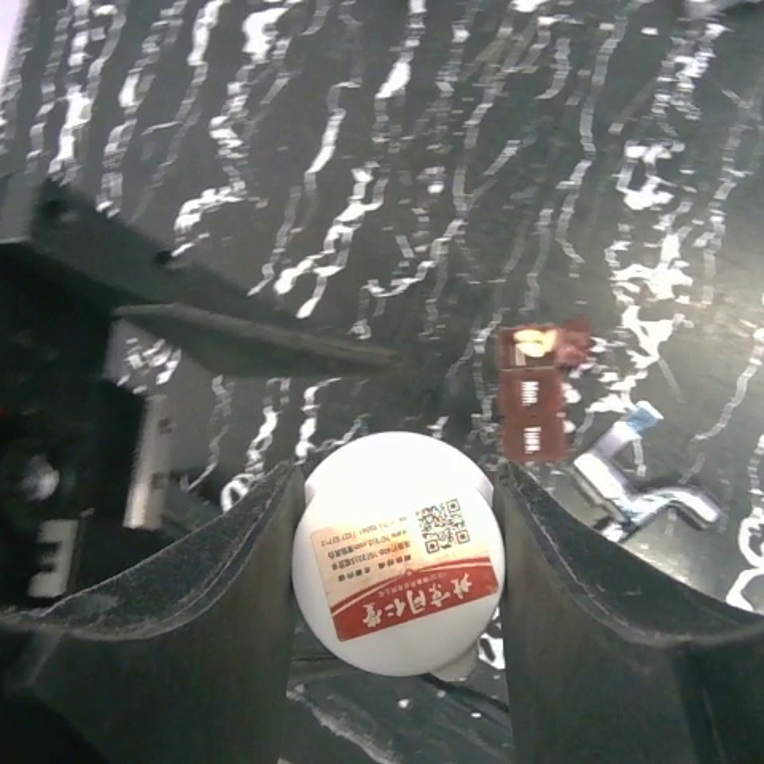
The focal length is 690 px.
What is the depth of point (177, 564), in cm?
8.9
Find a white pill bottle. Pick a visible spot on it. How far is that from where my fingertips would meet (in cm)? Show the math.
Where the fingertips would meet: pixel (399, 477), depth: about 14.9 cm
White pill bottle: pixel (400, 549), depth: about 12.7 cm
Ahead = object depth - fingertip depth = 12.7 - 14.9 = -2.2 cm
Right of the fingertips: about 0.0 cm
Down from the fingertips: about 1.1 cm
Straight-line distance = sqrt(ahead^2 + right^2 + down^2) = sqrt((-2.2)^2 + 0.0^2 + 1.1^2) = 2.5 cm
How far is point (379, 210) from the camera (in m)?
0.49
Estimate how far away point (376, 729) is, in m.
0.49
